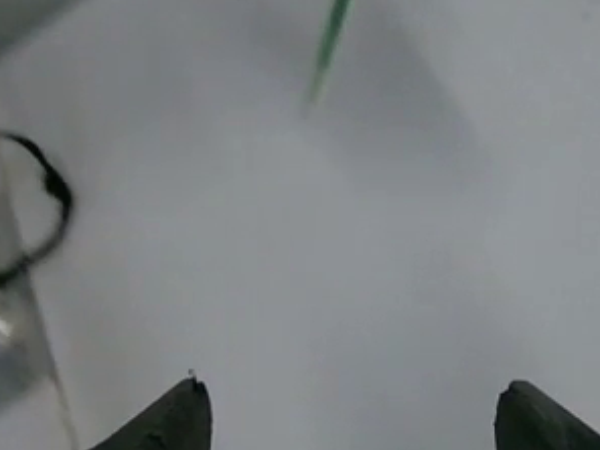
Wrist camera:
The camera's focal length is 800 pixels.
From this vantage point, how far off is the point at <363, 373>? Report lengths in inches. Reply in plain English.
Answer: The range from the camera to the point at <363, 373> is 19.6 in.
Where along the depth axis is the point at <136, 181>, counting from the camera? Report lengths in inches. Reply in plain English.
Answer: The z-distance from the camera to the point at <136, 181> is 26.0 in.
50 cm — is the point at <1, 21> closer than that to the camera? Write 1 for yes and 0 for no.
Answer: 0
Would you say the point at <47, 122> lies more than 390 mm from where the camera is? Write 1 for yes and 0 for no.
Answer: 1
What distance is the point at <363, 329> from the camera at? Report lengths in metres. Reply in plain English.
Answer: The range from the camera to the point at <363, 329> is 0.512 m.
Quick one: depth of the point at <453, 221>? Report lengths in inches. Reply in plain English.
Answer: The distance from the camera to the point at <453, 221> is 20.5 in.
